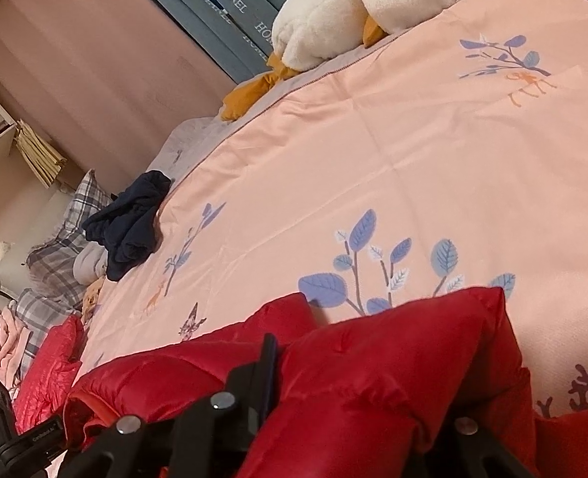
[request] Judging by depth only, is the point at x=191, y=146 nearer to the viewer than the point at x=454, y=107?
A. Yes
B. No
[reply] B
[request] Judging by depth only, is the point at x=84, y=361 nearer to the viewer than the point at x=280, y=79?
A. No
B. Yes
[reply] B
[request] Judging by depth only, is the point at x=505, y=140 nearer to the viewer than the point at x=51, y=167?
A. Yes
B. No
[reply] A
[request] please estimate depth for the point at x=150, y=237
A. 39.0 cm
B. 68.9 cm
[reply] B
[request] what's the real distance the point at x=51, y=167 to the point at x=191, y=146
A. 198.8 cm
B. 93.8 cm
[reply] B
